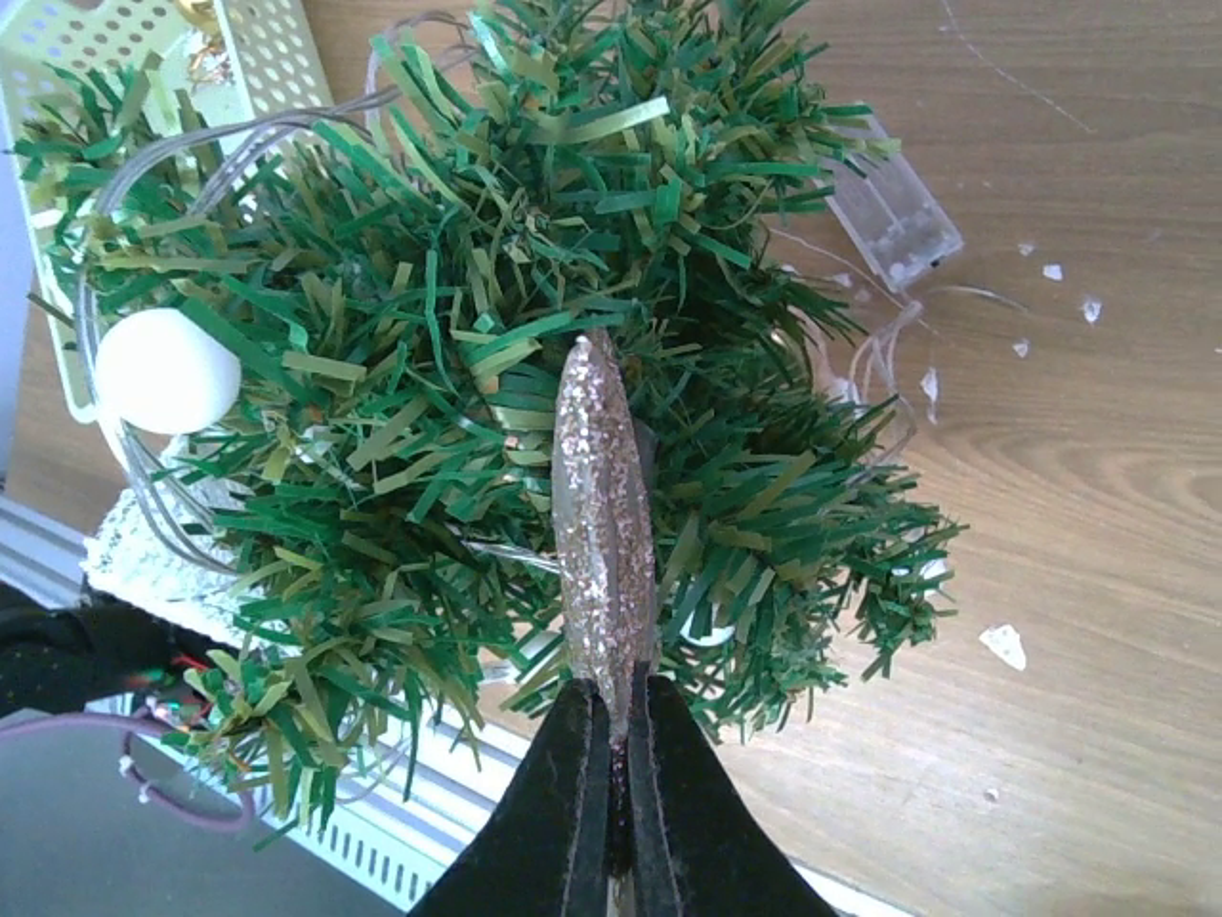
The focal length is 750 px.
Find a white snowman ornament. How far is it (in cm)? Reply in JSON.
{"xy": [163, 373], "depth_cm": 8.7}
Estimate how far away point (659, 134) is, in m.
0.111
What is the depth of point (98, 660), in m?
0.455
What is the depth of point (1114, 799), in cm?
28.0
